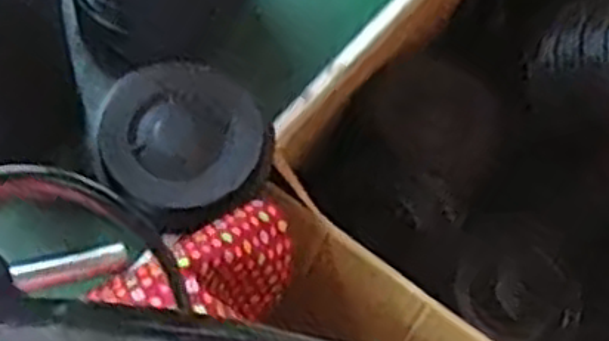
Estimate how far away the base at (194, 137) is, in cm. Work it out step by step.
Opposite edges: (93, 147), (272, 147)
Actual size ≈ 12.1 cm
Apparent size = 272 - 93 = 179 px
Focal length ≈ 930 px
Depth = focal length * actual size / apparent size = 930 * 12.1 / 179 = 62.9 cm
